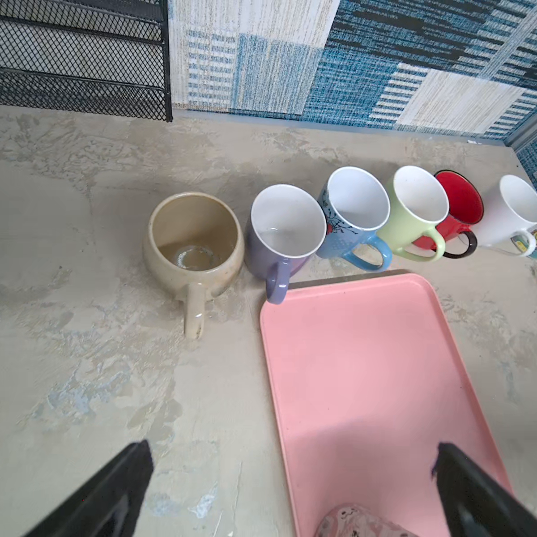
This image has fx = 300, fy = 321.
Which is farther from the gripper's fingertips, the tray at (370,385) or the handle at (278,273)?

the tray

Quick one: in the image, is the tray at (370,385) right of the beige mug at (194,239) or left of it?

right

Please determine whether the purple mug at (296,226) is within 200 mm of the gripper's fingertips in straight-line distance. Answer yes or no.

no

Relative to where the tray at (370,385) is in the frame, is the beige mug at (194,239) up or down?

up

